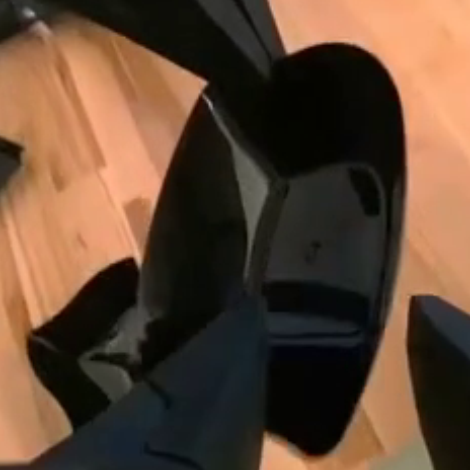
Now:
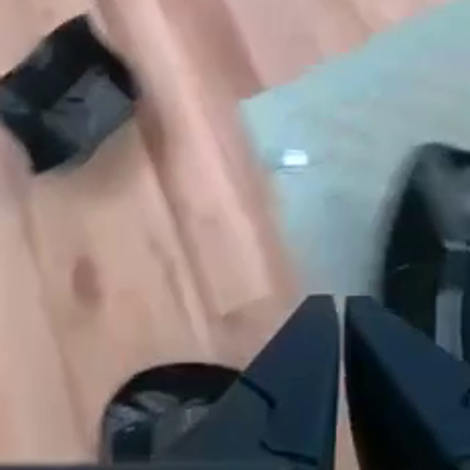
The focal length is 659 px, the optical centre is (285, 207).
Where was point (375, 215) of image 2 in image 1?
out of view
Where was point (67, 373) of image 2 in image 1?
out of view
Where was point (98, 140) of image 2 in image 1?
hidden
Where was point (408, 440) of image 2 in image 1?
on the gripper
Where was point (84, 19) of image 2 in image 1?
[128, 263]
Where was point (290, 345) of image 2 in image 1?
on the gripper
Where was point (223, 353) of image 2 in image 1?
out of view
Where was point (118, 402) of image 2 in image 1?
out of view
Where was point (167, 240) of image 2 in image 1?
out of view
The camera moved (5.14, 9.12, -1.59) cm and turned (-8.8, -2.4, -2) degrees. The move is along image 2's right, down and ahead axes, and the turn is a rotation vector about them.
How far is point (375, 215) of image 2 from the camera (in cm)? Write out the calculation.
Match in image 1: out of view, so can't triangulate
Depth: about 21.1 cm
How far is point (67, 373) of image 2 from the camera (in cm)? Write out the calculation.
Match in image 1: out of view, so can't triangulate
Depth: about 39.2 cm
